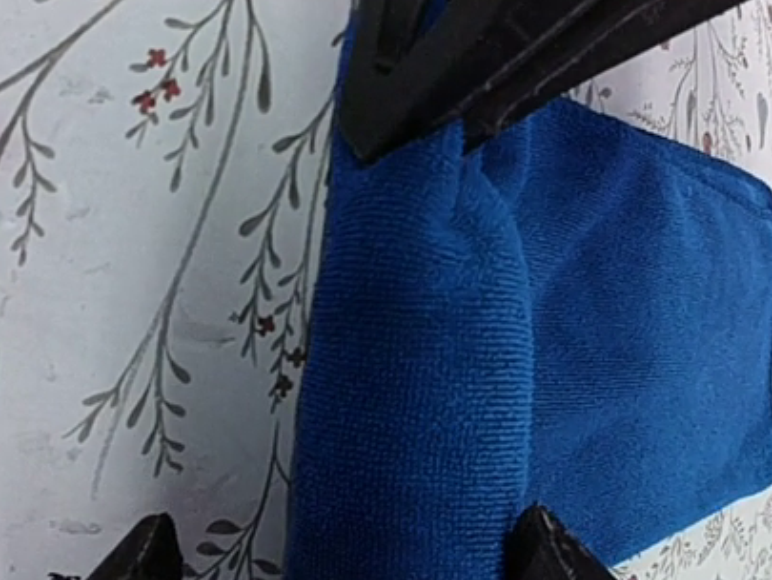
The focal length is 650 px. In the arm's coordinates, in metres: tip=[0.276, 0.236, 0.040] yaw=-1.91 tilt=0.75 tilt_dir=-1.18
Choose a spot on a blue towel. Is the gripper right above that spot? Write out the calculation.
Blue towel: at (548, 306)
Spot straight below the gripper: (337, 539)
Gap right in the image ~ 0.080 m
Gap up in the image ~ 0.029 m
Image right, in the arm's axes = (cos(yaw), sin(yaw)) = (cos(-1.91), sin(-1.91)) = (-0.333, -0.943)
Image up, in the arm's axes = (-sin(yaw), cos(yaw)) = (0.943, -0.333)
Move = gap right * image right + gap up * image up = 0.080 * (-0.333, -0.943) + 0.029 * (0.943, -0.333) = (0.001, -0.085) m
Goal = tip + move = (0.276, 0.236) + (0.001, -0.085) = (0.277, 0.151) m
Length of the move = sqrt(0.001**2 + (-0.085)**2) = 0.085 m
Lined up (within 0.02 m)? 0.085 >= 0.02, so no
